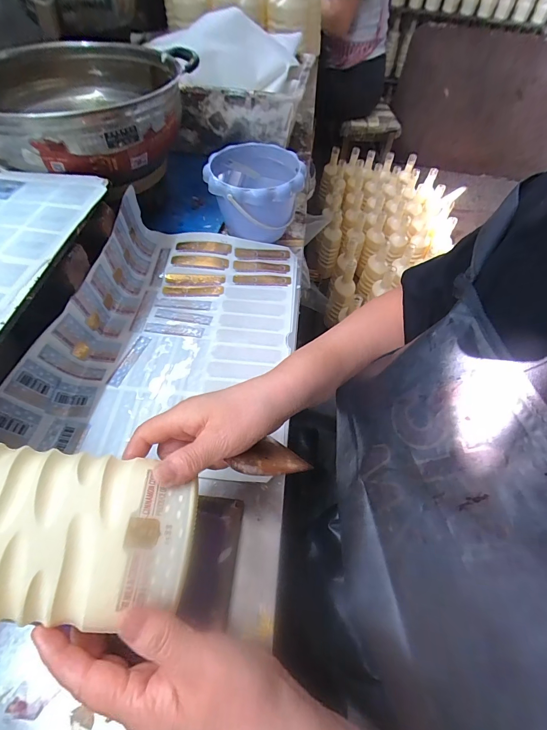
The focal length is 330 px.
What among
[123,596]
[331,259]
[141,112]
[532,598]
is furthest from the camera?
[331,259]

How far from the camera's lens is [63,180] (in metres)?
0.44

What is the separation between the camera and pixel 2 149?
43.6 cm

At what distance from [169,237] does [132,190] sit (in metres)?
0.09

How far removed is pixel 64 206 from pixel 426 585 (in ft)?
1.69

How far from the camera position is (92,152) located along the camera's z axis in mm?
439

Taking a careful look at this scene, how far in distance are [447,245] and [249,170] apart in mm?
983

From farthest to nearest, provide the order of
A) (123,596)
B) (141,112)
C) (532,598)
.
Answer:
1. (141,112)
2. (123,596)
3. (532,598)

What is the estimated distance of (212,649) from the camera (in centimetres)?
20.2

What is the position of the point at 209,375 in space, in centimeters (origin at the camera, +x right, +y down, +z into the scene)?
(-8.2, 1.3, 43.2)

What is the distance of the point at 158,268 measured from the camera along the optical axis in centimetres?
53.5

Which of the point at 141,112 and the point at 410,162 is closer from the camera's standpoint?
the point at 141,112

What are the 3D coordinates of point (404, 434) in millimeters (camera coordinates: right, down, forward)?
(87, 46, 222)

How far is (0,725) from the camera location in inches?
10.13

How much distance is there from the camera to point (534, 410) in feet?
0.55

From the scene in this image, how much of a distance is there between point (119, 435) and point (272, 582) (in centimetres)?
22.6

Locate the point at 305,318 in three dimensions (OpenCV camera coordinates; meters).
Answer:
(0.108, -0.156, 1.134)

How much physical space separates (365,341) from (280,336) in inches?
6.69

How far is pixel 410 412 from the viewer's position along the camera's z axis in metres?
0.22

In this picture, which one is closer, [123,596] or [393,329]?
[123,596]

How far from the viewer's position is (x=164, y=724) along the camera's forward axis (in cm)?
18.4

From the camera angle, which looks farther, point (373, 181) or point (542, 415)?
point (373, 181)

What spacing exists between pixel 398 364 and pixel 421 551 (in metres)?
0.12
